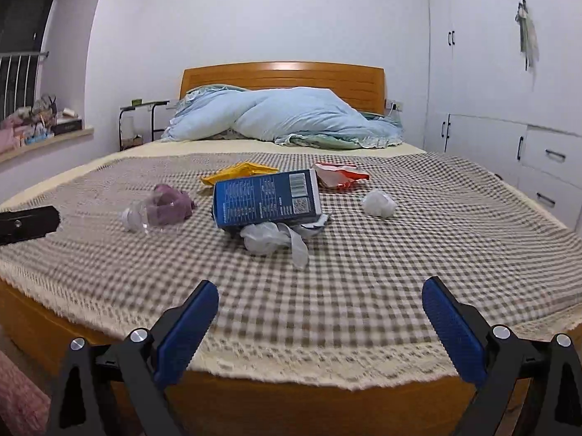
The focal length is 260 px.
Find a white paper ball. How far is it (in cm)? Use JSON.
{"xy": [378, 203], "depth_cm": 42.1}
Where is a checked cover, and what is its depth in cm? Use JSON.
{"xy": [364, 286], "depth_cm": 24.9}
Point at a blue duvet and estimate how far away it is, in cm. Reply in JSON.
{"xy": [280, 120], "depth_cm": 122.0}
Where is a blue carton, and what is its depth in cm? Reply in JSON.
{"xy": [266, 198], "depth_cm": 30.2}
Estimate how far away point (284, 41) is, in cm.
181.9
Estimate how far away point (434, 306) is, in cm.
9.5
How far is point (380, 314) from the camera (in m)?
0.210
